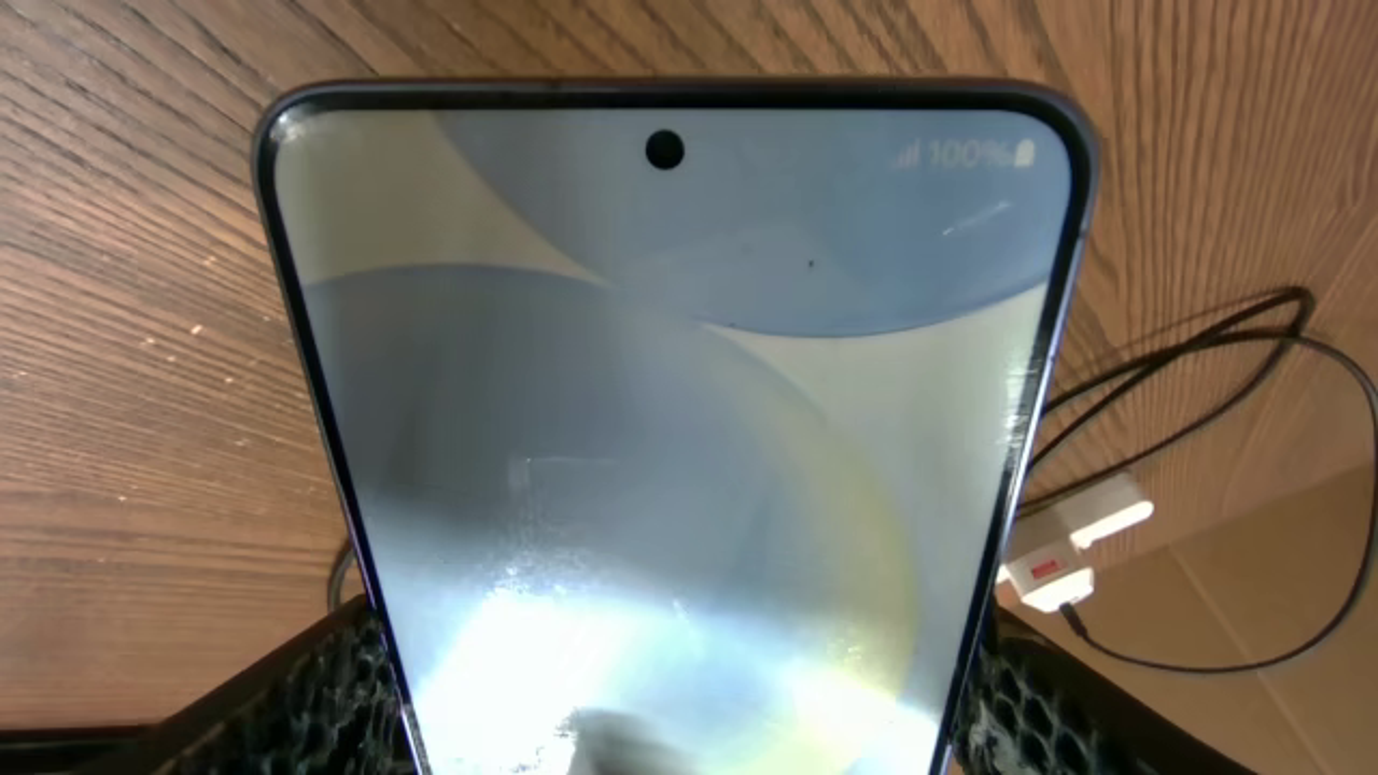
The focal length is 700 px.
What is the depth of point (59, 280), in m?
0.14
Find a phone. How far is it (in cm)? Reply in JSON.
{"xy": [677, 300], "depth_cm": 6.8}
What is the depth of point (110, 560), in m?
0.23
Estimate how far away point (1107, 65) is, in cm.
17.4
